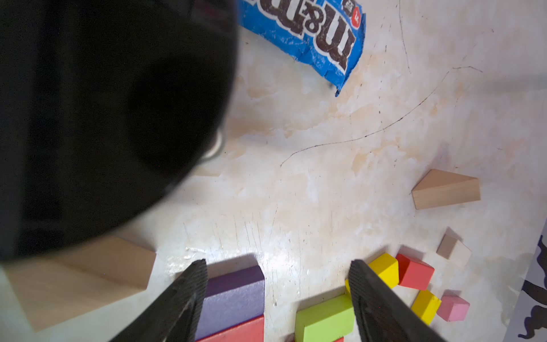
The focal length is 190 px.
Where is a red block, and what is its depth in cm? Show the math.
Position in the image: (414, 271)
Edge pixels: (408, 287), (416, 259)
Apparent size = sqrt((416 - 408)^2 + (287 - 259)^2) = 29 px
True size: about 3.3 cm
Distance = focal length * true size / apparent size = 190 * 3.3 / 29 = 21.6 cm
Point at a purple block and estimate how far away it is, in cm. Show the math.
Position in the image: (234, 296)
Edge pixels: (218, 276), (236, 325)
Apparent size = sqrt((236 - 218)^2 + (325 - 276)^2) = 52 px
True size: about 3.5 cm
Distance = focal length * true size / apparent size = 190 * 3.5 / 52 = 12.8 cm
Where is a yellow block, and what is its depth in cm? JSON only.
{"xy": [426, 304], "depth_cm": 25.4}
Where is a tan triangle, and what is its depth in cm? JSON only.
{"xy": [437, 178], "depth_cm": 21.2}
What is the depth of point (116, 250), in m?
0.103
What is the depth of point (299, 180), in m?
0.154
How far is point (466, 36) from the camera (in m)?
0.209
